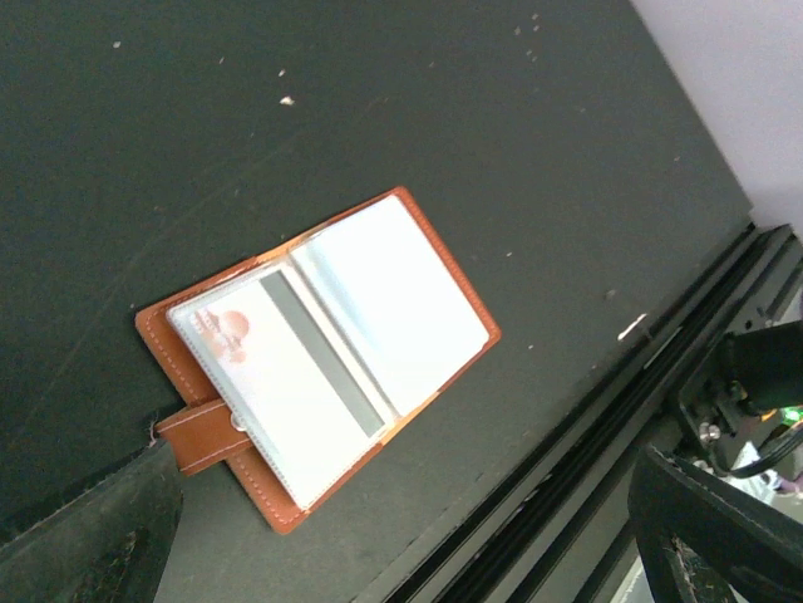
Which way do you tap the plain pale card at [392, 308], left or right in this view, to open the gap between it and the striped card at [257, 383]? -> Right.
Rotate this picture by 180°. Which side is the striped card at [257, 383] on relative to the plain pale card at [392, 308], left or right? -> Right.
